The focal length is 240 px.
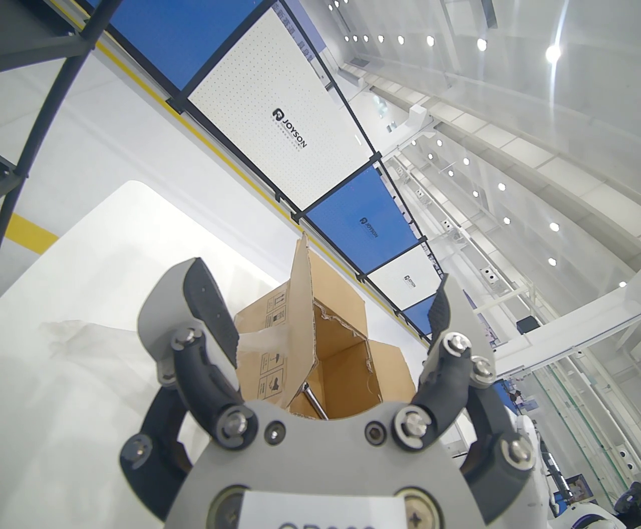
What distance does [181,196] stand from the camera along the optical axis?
1.469m

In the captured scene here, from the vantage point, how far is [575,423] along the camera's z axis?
14.747 feet

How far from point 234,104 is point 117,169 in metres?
1.233

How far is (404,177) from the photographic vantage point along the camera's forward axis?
7462 millimetres

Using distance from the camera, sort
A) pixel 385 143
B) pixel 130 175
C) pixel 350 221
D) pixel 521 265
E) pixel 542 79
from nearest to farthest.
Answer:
pixel 130 175
pixel 350 221
pixel 542 79
pixel 521 265
pixel 385 143

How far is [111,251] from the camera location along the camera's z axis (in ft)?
1.214

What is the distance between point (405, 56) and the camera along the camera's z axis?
667.4 centimetres

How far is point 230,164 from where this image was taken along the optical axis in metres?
2.195

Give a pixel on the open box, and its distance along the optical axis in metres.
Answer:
[336, 295], 0.593 metres

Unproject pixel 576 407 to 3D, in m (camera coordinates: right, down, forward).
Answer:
(5.381, 3.085, 4.588)

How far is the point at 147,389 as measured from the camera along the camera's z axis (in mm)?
315

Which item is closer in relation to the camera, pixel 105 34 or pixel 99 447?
pixel 99 447

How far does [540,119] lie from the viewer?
4.614 m

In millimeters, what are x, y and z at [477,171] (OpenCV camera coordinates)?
(4191, -2582, 6479)

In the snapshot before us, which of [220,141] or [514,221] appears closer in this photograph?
[220,141]

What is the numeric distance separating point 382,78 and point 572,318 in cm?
816.5

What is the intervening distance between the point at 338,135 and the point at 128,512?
2518mm

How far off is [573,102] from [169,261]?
652.7 centimetres
